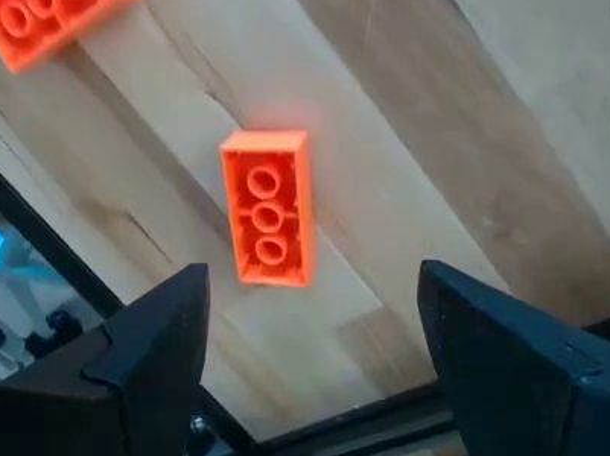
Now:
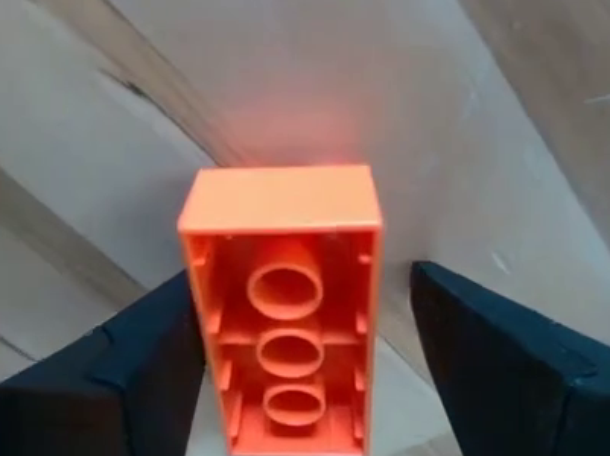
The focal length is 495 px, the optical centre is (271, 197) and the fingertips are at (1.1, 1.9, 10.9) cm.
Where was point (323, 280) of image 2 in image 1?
[278, 178]
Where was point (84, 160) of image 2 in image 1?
[188, 126]
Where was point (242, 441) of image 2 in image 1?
[246, 271]
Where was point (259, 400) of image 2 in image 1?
[253, 247]
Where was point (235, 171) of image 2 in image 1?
[249, 131]
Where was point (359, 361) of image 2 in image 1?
[300, 227]
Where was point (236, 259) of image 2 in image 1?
[242, 164]
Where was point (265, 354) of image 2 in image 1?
[255, 219]
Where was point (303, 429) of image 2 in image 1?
[277, 270]
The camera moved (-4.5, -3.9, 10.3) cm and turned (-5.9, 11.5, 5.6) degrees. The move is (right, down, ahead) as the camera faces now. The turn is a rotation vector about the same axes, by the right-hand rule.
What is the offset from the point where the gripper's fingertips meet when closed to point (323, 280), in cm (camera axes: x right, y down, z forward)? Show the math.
Match in image 1: (278, 178)
Lens distortion: small
With the camera's turn undone = (278, 178) rotated by (5.9, -11.5, -5.6) degrees = (173, 130)
Disparity in x = 173 - 323 = -150 px
Pixels from centre = 173 - 271 = -98 px
Depth = (focal length × move right - pixels from centre × move ahead) / disparity = (495 × (-4.5) - (-98) × 10.3) / (-150) = (-2227.5 - (-1009.4)) / (-150) = -1218.1 / (-150) = 8.1 cm
Right of the camera = (x - centre x) × depth / focal length = (323 - 271) × 8.1 / 495 = 0.9 cm
Down from the camera = (y - centre y) × depth / focal length = (280 - 197) × 8.1 / 495 = 1.4 cm
Offset = (right, down, depth) - fingertips = (0.9, 1.4, 8.1) - (1.1, 1.9, 10.9) = (-0.2, -0.5, -2.8) cm
Between the fingers? maybe
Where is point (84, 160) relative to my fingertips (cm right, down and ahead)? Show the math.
Match in image 1: (188, 126)
Lens distortion: small
With the camera's turn undone = (188, 126) rotated by (5.9, -11.5, -5.6) degrees = (68, 81)
Disparity in y = 81 - 160 = -79 px
Pixels from centre = 81 - 197 = -116 px
Depth = (focal length × move down - pixels from centre × move ahead) / disparity = (495 × (-3.9) - (-116) × 10.3) / (-79) = (-1930.5 - (-1194.8)) / (-79) = -735.7 / (-79) = 9.3 cm
Right of the camera = (x - centre x) × depth / focal length = (84 - 271) × 9.3 / 495 = -3.5 cm
Down from the camera = (y - centre y) × depth / focal length = (160 - 197) × 9.3 / 495 = -0.7 cm
Offset = (right, down, depth) - fingertips = (-3.5, -0.7, 9.3) - (1.1, 1.9, 10.9) = (-4.6, -2.6, -1.6) cm
Between the fingers? no
